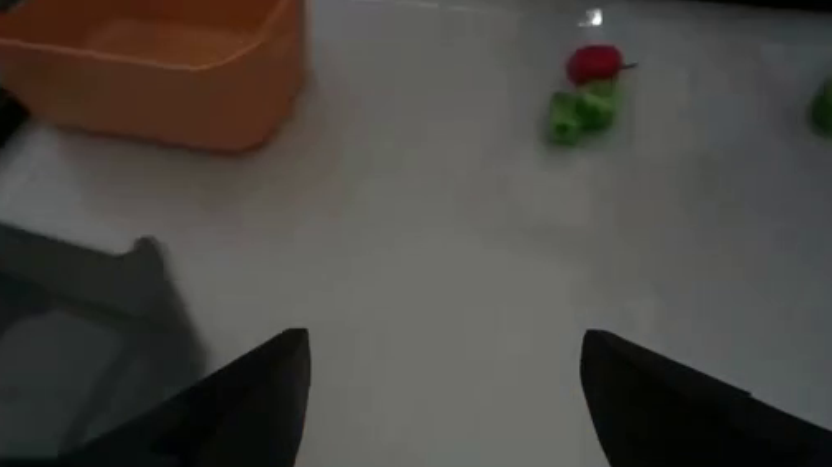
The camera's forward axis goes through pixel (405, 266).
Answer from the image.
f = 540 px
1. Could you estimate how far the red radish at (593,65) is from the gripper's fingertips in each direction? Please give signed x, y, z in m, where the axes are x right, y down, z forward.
(0.124, -0.162, 0.267)
